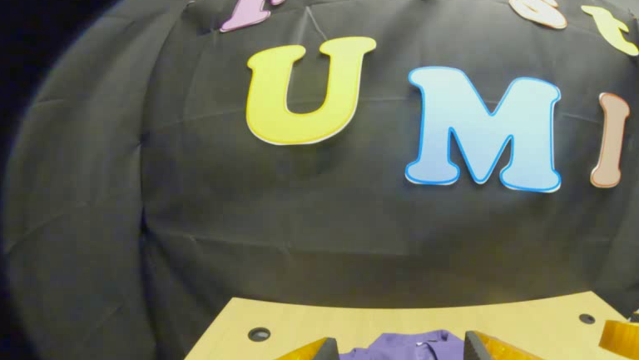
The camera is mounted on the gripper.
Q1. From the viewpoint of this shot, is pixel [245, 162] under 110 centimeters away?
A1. yes

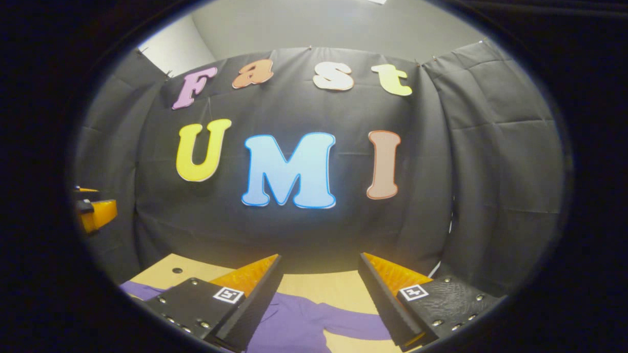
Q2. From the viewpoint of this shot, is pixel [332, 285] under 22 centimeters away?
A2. no

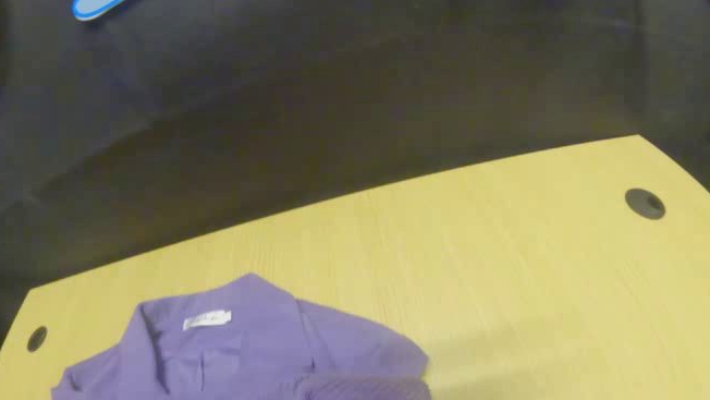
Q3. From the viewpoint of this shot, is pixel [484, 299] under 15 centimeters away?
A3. no

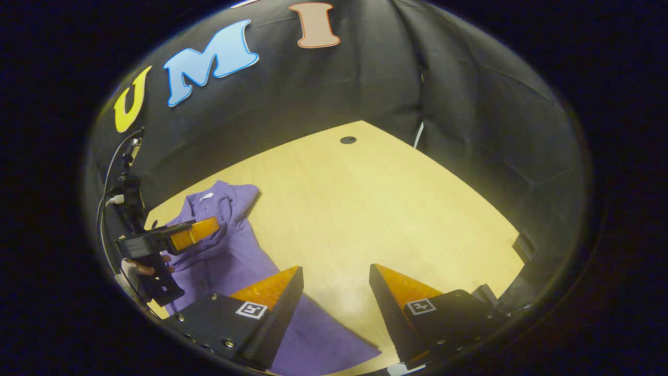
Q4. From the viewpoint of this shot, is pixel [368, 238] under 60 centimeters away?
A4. yes

